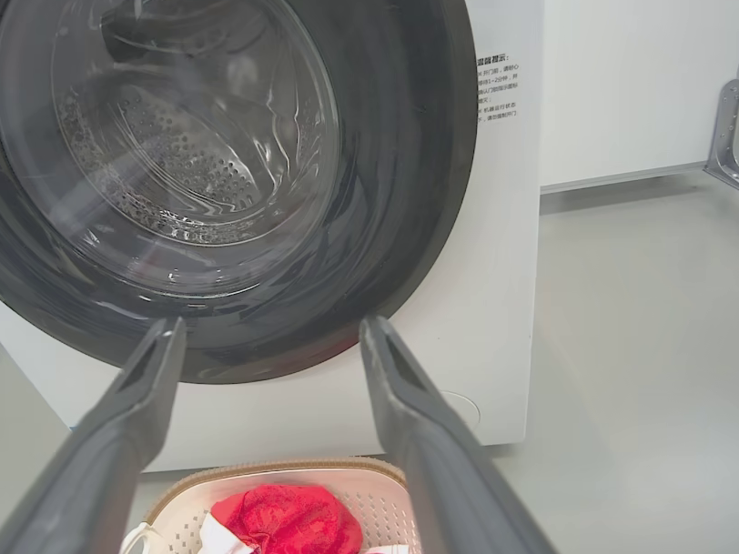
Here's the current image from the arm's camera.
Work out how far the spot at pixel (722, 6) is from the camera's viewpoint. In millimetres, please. The depth is 970 mm.
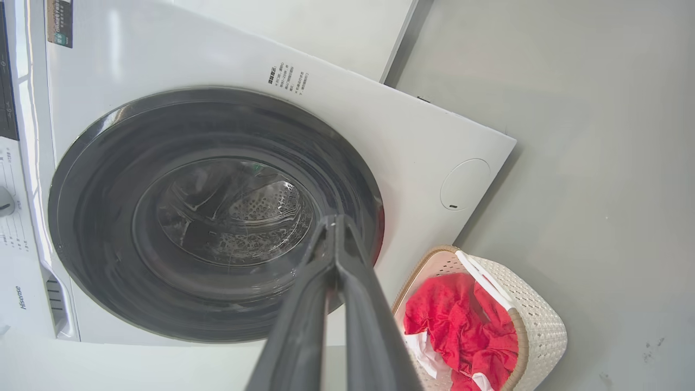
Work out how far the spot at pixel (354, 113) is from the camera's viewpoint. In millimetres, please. The depth is 429 mm.
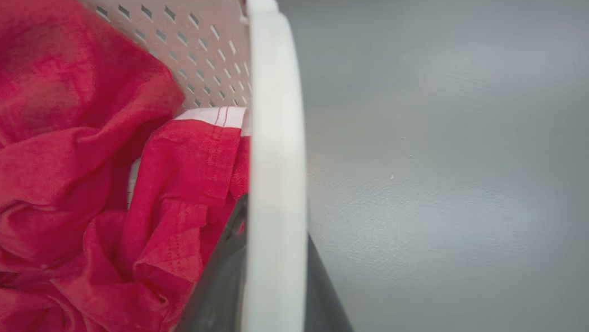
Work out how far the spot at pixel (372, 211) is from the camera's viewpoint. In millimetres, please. The depth is 216 mm.
